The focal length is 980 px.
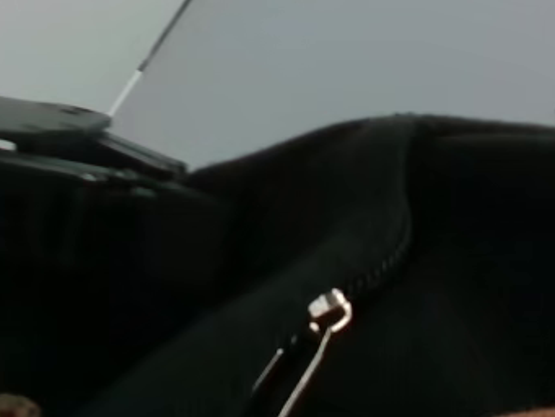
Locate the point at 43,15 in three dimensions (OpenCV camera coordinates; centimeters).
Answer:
(-20.0, -16.5, 82.9)

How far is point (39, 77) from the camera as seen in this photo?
0.845m

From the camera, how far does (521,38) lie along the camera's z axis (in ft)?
2.462

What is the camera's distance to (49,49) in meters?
0.844

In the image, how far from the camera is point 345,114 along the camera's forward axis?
792 mm

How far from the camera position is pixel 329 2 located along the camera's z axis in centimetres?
86.5

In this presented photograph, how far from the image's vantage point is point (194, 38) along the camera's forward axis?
92.6 cm

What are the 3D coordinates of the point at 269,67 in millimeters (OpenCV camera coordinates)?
(-7, -124, 861)

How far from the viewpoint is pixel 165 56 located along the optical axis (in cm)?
93.2

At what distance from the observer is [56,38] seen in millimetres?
845
